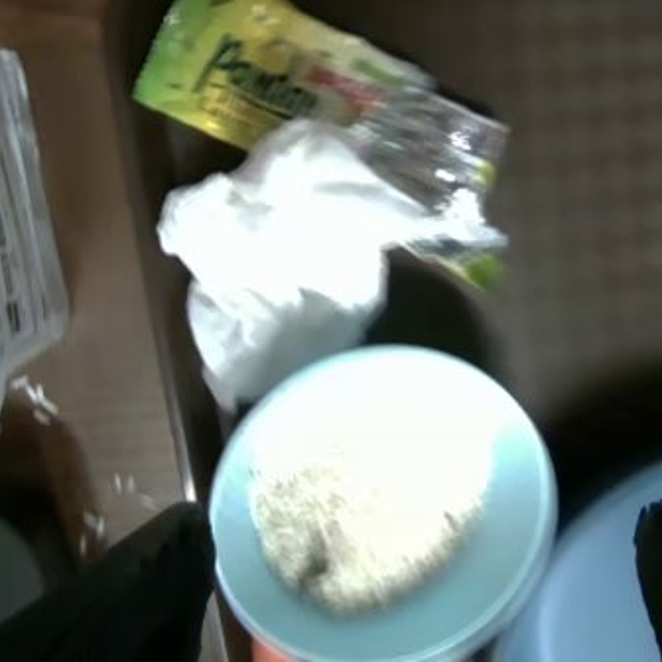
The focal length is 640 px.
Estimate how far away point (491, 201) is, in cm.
26.2
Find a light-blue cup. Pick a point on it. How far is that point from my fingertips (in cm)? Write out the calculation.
Where the fingertips would meet: pixel (421, 534), depth: about 9.5 cm
Light-blue cup: pixel (408, 387), depth: about 23.1 cm
Forward = object depth - fingertip depth = 23.1 - 9.5 = 13.6 cm
Right of the fingertips: about -0.6 cm
Down from the fingertips: about -0.5 cm
Distance = sqrt(forward^2 + right^2 + down^2) = sqrt(13.6^2 + (-0.6)^2 + (-0.5)^2) = 13.6 cm
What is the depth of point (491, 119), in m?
0.258
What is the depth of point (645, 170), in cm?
27.5
